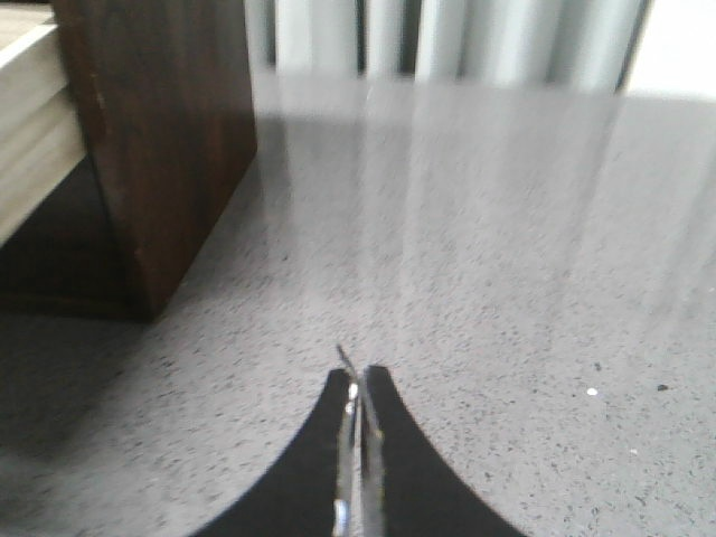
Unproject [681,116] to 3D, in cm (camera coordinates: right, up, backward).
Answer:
(36.1, 15.8, -62.5)

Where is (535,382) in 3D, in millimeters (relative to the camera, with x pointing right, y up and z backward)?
(97, -70, -308)

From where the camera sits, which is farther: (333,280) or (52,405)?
(333,280)

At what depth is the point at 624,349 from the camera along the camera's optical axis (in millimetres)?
330

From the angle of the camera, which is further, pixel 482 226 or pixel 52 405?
pixel 482 226

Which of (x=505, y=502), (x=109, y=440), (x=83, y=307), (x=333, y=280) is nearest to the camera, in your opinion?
(x=505, y=502)

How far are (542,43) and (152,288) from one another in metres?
0.57

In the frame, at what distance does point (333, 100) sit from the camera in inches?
26.20

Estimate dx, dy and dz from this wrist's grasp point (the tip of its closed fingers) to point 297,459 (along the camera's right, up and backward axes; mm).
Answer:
(-10, 3, 38)

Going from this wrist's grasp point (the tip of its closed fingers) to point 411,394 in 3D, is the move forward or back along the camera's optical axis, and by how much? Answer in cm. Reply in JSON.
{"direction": "forward", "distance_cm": 18.3}

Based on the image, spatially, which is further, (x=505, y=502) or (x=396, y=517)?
(x=505, y=502)

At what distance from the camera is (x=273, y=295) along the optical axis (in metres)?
0.37

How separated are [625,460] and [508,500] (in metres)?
0.07

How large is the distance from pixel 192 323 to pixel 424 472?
29.0cm

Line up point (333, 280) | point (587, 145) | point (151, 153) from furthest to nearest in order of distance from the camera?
point (587, 145) > point (333, 280) > point (151, 153)

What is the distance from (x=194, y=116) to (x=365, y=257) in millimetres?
152

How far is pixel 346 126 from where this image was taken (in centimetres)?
60.3

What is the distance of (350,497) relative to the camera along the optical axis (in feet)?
0.30

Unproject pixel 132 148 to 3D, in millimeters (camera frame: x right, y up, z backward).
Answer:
(-121, 57, -291)

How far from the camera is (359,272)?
1.279 feet

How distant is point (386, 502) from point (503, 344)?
0.909 feet

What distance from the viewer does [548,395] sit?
30.1 centimetres

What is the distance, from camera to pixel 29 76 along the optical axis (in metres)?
0.24

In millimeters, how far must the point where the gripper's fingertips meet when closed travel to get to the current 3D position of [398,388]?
193

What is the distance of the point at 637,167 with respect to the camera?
0.53 m

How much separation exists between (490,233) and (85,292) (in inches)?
11.36

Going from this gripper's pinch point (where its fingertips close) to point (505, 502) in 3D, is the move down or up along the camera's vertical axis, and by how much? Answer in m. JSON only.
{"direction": "down", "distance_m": 0.080}
